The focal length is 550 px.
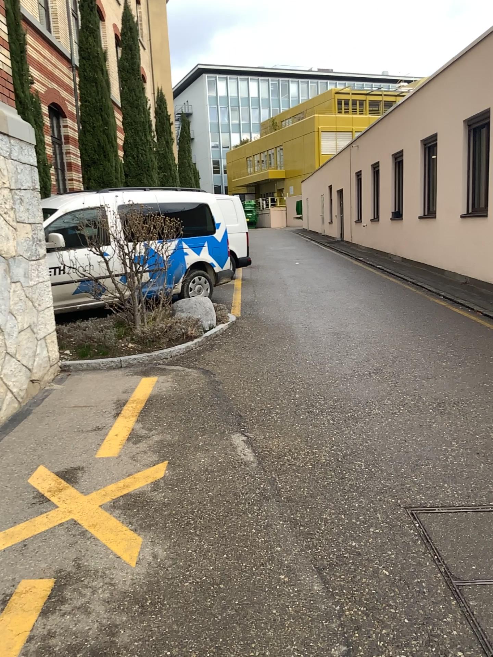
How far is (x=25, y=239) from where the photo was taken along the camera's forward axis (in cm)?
460

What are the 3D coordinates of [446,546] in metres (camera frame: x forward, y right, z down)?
(2.48, 0.91, 1.02)

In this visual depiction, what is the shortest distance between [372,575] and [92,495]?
4.70 feet

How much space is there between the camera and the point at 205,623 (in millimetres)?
2068

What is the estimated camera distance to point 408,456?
3393 mm

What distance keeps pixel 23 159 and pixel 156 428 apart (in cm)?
254

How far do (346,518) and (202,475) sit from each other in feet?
2.98

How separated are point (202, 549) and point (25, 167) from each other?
3.56 meters

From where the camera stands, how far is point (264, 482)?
10.2 feet

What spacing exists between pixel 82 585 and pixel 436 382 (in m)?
3.51

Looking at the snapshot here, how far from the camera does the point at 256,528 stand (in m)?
2.66

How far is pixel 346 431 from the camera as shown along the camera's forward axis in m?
3.78

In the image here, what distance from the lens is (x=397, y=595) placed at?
2.19m

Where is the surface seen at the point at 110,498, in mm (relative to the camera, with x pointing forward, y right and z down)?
(2869, -709, 929)

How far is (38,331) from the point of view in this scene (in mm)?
4777

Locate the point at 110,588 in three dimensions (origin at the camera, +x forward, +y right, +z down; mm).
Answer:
(2260, -559, 1103)

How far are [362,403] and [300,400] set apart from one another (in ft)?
1.59

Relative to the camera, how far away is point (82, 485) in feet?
10.2
